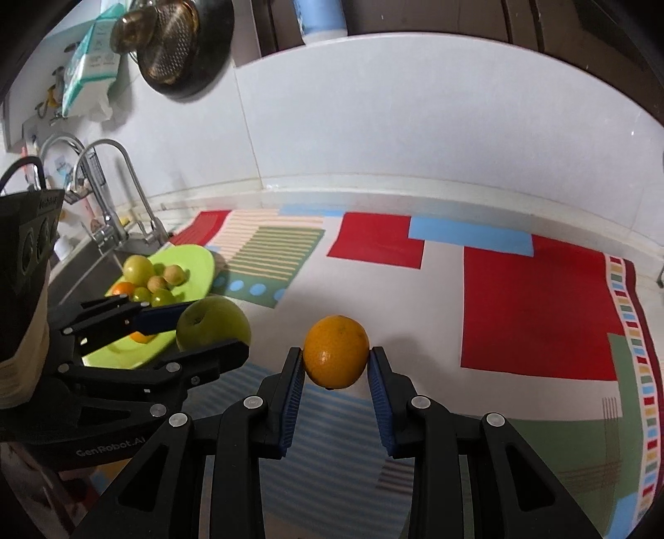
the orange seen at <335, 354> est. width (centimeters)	2.9
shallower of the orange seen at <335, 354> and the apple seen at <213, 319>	orange
